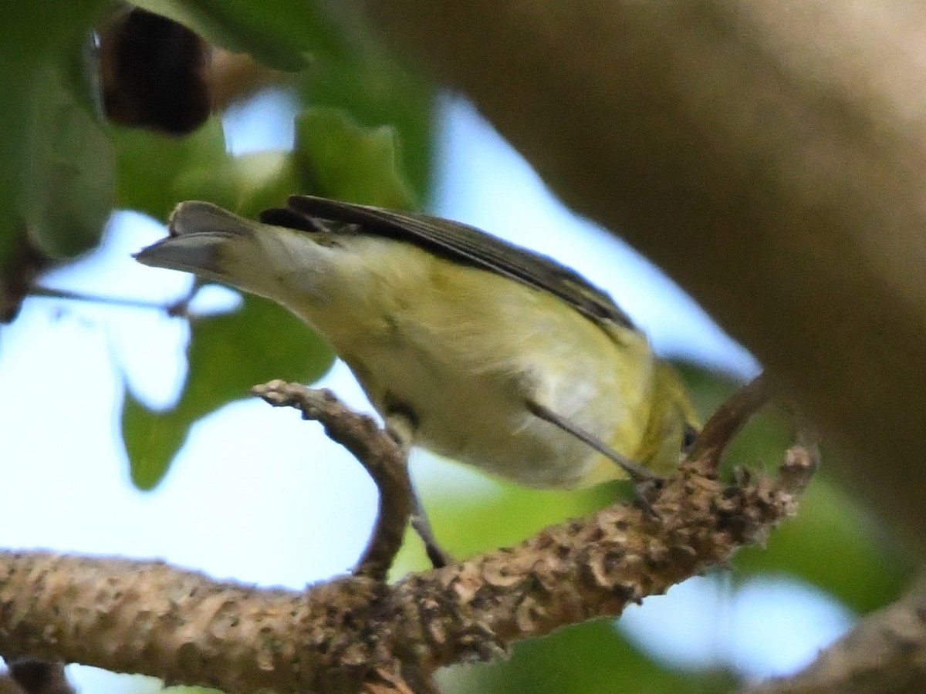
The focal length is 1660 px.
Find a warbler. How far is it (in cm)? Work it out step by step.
Location: (454, 334)
Endpoints: (177, 209), (686, 445)
Span in the image = √((686 − 177)² + (445 − 209)²) = 561 px
Physical span ≈ 9.2 cm
Depth = focal length × physical span / span in the image = 1660 × 9.2 / 561 = 27.2 cm
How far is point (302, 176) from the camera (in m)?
0.25
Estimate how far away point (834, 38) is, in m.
0.13
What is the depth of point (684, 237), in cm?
12.9
